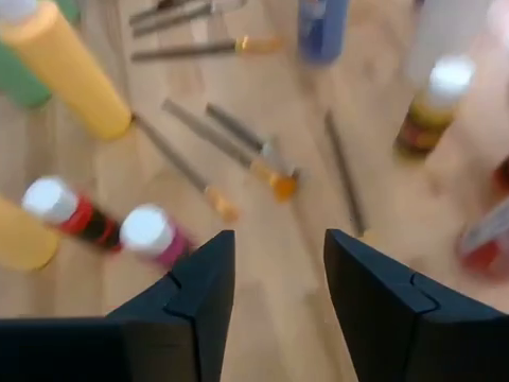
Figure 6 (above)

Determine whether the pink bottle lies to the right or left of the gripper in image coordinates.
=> left
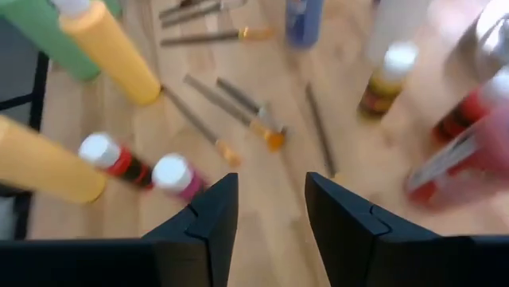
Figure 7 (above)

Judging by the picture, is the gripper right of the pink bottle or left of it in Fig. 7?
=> right
